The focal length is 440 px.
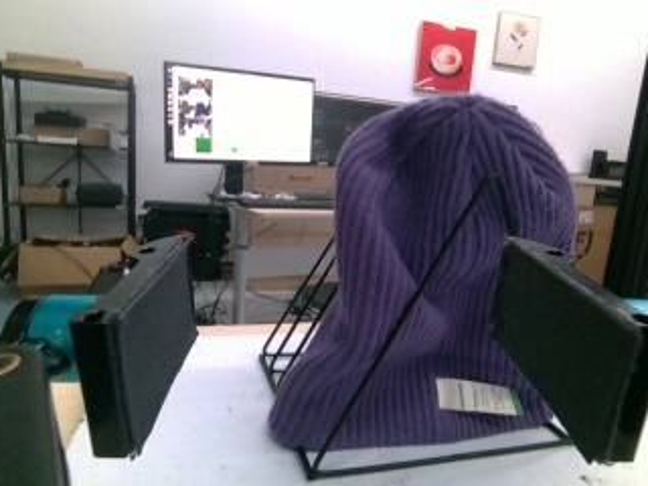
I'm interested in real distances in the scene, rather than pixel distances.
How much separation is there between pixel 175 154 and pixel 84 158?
1.63m

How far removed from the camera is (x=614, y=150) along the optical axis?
409.2cm

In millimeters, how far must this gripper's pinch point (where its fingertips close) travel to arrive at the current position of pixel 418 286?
163

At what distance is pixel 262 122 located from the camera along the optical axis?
69.95 inches

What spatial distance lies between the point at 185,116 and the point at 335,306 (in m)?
1.53

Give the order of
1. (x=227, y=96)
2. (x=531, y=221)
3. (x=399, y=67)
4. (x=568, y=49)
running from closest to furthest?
(x=531, y=221) → (x=227, y=96) → (x=399, y=67) → (x=568, y=49)

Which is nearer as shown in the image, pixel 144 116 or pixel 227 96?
pixel 227 96

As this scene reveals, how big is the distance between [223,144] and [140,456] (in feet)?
5.17

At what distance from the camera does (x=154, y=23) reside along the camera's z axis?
282.0cm

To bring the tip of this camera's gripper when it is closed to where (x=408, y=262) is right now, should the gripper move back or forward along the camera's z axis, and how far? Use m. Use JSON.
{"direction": "forward", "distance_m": 0.157}

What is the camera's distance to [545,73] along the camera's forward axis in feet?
12.40

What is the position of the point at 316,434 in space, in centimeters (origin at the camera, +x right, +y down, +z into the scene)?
(-0.5, 11.9, 27.4)

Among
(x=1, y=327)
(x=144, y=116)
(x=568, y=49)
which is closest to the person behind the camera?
(x=1, y=327)

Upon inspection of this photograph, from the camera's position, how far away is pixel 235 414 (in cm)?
31.0

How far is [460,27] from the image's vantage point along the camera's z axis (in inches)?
137.24

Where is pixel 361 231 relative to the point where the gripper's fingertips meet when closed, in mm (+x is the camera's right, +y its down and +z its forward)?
(17, -14, 134)

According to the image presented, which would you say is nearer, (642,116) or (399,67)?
(642,116)

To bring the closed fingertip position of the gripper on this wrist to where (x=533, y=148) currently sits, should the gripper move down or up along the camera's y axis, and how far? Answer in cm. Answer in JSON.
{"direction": "up", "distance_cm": 6.3}

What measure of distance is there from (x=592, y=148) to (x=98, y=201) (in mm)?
4073

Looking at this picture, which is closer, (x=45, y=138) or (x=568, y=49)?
(x=45, y=138)

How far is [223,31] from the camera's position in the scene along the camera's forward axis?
2.97 m

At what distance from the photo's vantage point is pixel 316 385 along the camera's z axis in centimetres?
27.3

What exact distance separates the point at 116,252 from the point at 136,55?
1.40 m

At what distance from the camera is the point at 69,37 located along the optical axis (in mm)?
2674

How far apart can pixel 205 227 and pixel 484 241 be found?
2687 millimetres

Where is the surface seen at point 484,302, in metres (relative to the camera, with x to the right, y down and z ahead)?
(0.104, 0.039, 0.290)

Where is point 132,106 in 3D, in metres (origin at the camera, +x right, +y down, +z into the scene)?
(-1.206, -0.860, 2.699)
